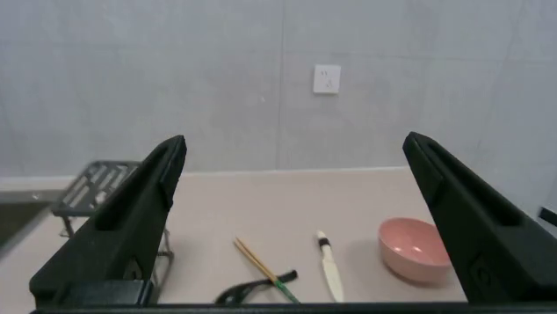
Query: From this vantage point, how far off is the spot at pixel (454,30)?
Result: 92.2cm
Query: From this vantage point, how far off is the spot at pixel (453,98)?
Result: 102.0cm
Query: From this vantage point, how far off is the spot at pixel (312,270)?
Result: 55.8cm
